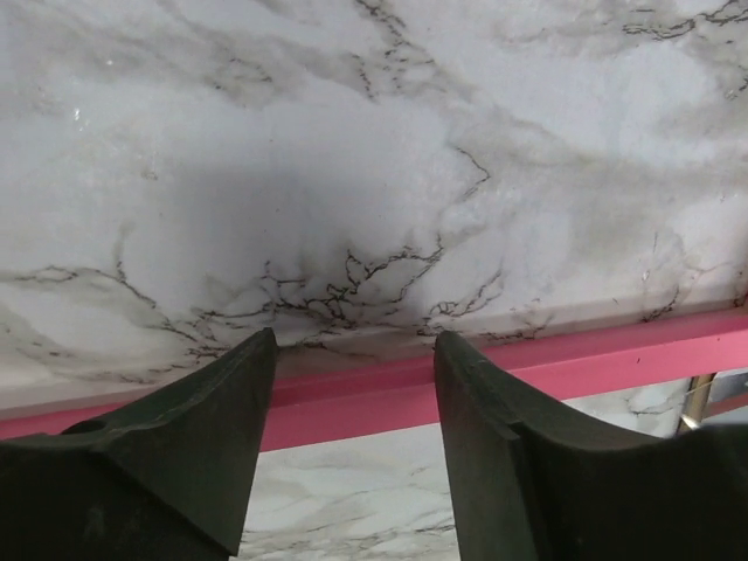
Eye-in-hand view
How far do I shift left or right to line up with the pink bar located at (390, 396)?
right: 1.1 cm
